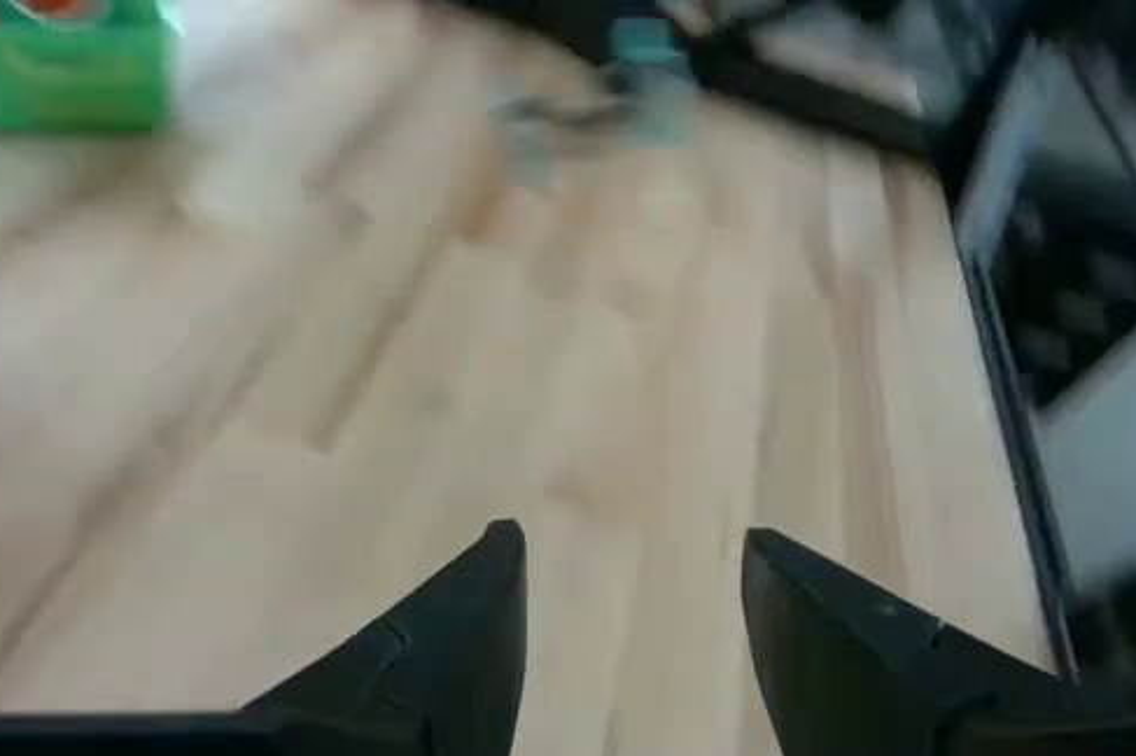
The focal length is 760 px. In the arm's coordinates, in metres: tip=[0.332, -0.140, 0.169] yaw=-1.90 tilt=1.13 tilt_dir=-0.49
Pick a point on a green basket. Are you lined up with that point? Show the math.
Green basket: at (31, 78)
Spot straight below the gripper: below the image
Error right in the image: about -0.236 m
Error up in the image: about 0.304 m
Image right, in the arm's axes = (cos(yaw), sin(yaw)) = (cos(-1.90), sin(-1.90)) = (-0.323, -0.946)
Image up, in the arm's axes = (-sin(yaw), cos(yaw)) = (0.946, -0.323)
Move = error right * image right + error up * image up = -0.236 * (-0.323, -0.946) + 0.304 * (0.946, -0.323) = (0.364, 0.125) m
Goal = tip + move = (0.332, -0.140) + (0.364, 0.125) = (0.696, -0.015) m
Length of the move = sqrt(0.364^2 + 0.125^2) = 0.385 m
Lined up (within 0.02 m)? 0.385 >= 0.02, so no
